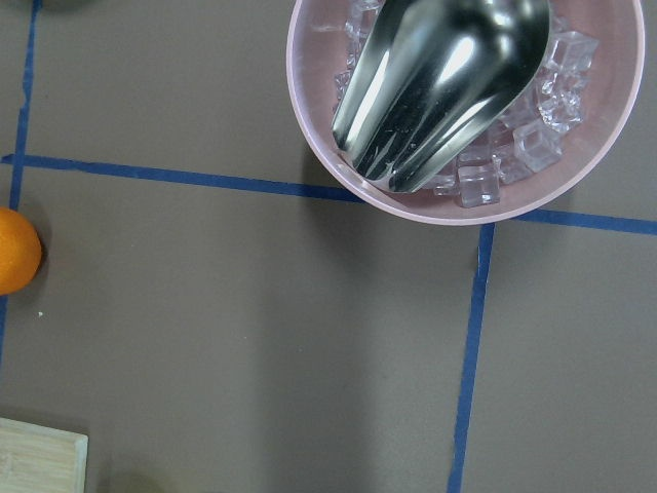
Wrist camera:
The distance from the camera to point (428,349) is 372 mm.
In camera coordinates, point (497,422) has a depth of 365 mm.
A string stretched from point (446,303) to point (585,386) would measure 119 mm.
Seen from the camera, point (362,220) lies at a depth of 378 mm.
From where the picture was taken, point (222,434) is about 395 mm away.
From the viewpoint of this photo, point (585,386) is 356 mm away.
